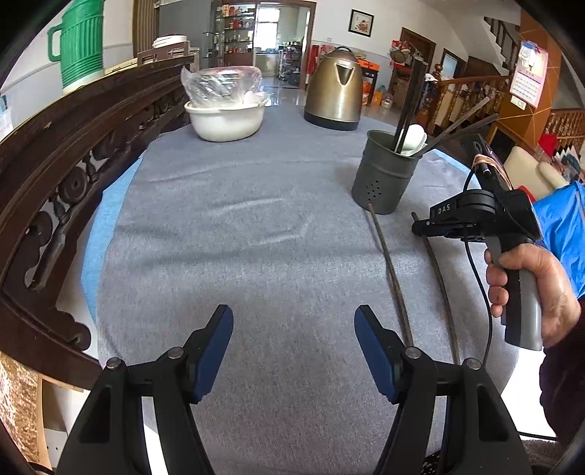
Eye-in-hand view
[request] Which is nearer to us in this shot, pixel <191, 341> or pixel <125, 198>?
[A] pixel <191, 341>
[B] pixel <125, 198>
[reply] A
[request] Depth to pixel <284, 176>, please.
[A] 13.3 inches
[B] 5.7 inches
[C] 20.3 inches
[D] 8.7 inches
[reply] A
[request] How much distance separates the camera from pixel <362, 253>?
[A] 19.1 inches
[B] 10.0 inches
[reply] B
[request] what depth is pixel <440, 340> at
[A] 5.2 inches
[B] 7.4 inches
[C] 10.5 inches
[reply] B
[request] Depth-wise, which is further back, pixel <184, 293> or pixel <377, 273>?
[A] pixel <184, 293>
[B] pixel <377, 273>
[reply] B
[request] Q: distance between pixel <184, 293> and pixel <125, 198>?
[A] 27.9 inches
[B] 8.4 inches
[C] 15.3 inches
[reply] B
